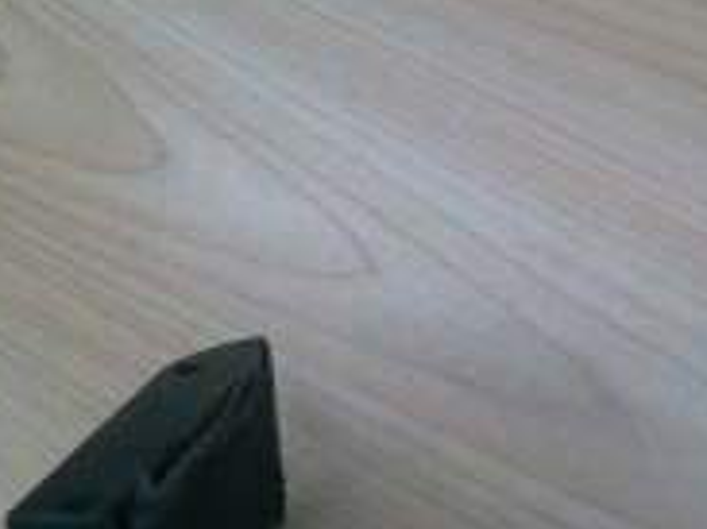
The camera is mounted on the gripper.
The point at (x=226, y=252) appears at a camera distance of 0.13 m.
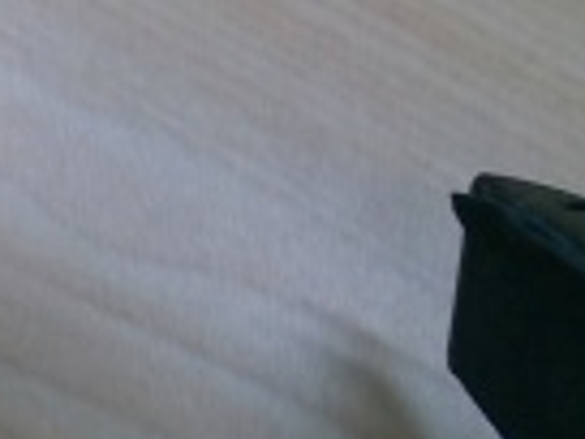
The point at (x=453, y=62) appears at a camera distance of 0.15 m.
